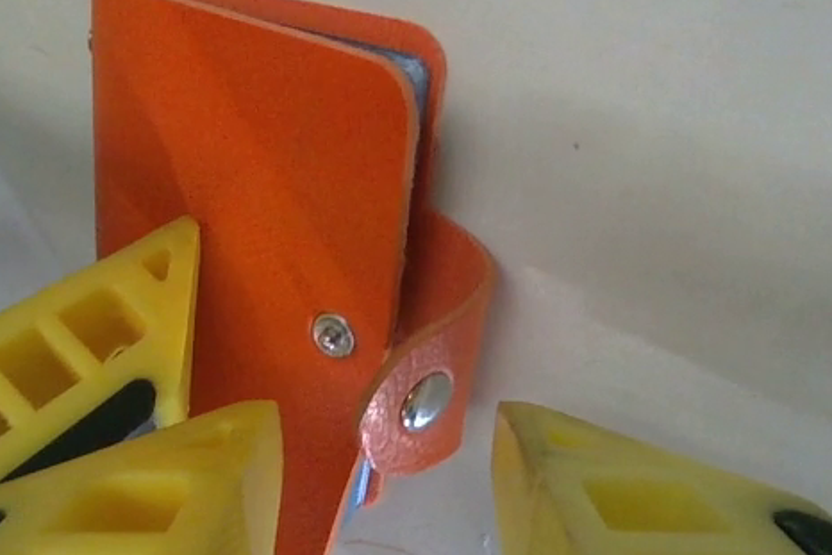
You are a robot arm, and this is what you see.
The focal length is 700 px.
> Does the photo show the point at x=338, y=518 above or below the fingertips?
below
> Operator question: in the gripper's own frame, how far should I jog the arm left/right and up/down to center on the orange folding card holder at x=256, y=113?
left by 0.8 in; up by 1.2 in
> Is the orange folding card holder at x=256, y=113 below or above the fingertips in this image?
above
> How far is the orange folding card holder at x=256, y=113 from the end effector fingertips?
2.1 in
